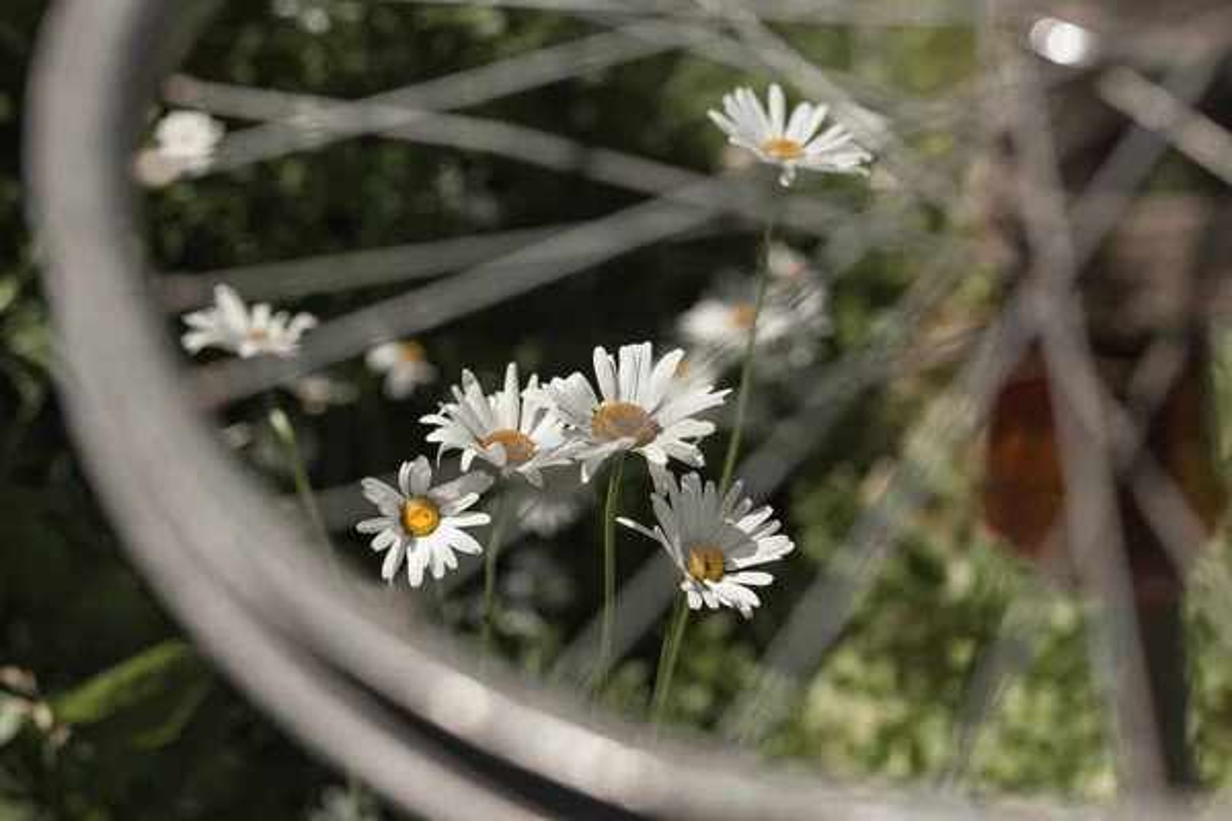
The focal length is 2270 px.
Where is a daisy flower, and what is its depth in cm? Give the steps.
Position in the image: (629, 409)
Edges: (524, 395), (721, 403)
Size in pixels = √((721 − 524)² + (403 − 395)²) = 197 px
Physical size ≈ 4.4 cm
Distance = focal length × physical size / size in pixels = 2270 × 4.4 / 197 = 50.7 cm
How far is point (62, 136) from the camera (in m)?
0.63
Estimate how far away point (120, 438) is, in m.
0.56
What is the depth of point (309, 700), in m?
0.53
